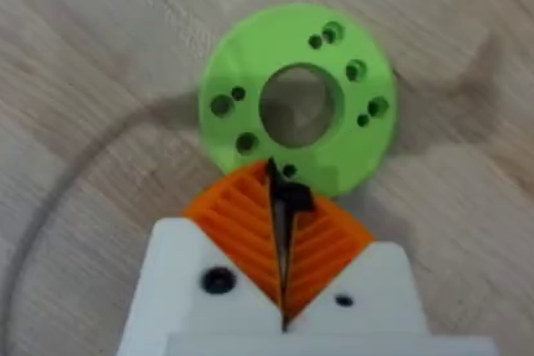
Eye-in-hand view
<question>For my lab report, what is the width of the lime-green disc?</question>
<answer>~9.0 centimeters.</answer>
